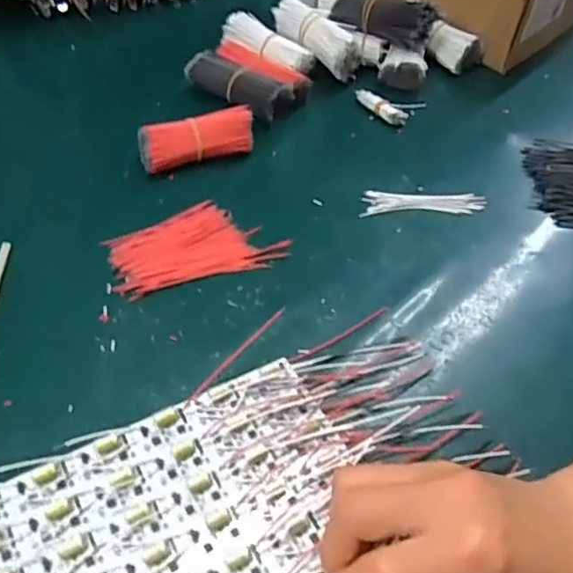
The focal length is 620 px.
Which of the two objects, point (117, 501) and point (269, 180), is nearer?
point (117, 501)

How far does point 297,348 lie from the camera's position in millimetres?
403

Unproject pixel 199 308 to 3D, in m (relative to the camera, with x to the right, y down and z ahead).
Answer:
(-0.058, 0.015, 0.415)

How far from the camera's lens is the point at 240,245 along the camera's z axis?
452 millimetres

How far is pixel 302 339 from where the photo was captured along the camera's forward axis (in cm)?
40.8

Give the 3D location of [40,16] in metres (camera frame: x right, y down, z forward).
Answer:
(-0.240, -0.263, 0.608)

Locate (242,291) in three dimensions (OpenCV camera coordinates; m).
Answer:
(-0.030, 0.004, 0.429)

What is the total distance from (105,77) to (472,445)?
1.471ft

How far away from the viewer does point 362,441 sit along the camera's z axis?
14.11 inches

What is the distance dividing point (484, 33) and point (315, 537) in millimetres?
500

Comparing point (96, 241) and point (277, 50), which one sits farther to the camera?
point (277, 50)

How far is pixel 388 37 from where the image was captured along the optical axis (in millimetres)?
584

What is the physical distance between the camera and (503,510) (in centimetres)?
25.6

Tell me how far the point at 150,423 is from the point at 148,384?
0.092 ft

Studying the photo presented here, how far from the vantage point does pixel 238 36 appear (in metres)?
0.581

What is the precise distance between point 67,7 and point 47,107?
0.431 feet

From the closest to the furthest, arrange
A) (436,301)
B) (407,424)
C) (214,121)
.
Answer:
(407,424) → (436,301) → (214,121)

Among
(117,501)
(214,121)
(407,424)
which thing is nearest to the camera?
(117,501)

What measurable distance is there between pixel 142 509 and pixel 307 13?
46.0 centimetres

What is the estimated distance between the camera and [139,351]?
39.2 cm

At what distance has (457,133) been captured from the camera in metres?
0.565

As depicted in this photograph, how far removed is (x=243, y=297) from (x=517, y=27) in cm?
38.3

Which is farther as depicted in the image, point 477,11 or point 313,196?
point 477,11
